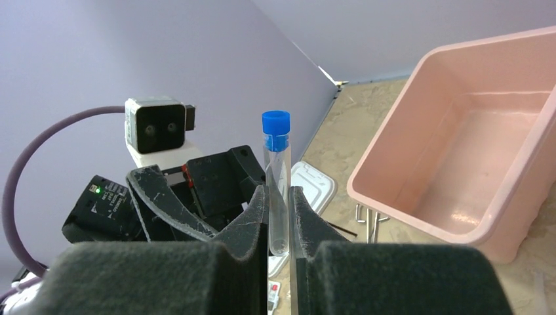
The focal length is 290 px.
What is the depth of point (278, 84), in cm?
88.6
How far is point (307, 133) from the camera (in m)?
0.959
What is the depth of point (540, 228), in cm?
36.2
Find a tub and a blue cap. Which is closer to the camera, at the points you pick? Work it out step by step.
Tub: pixel (454, 173), depth ≈ 48.3 cm
Blue cap: pixel (275, 117), depth ≈ 12.7 cm
Depths: 12.7 < 48.3
Answer: blue cap
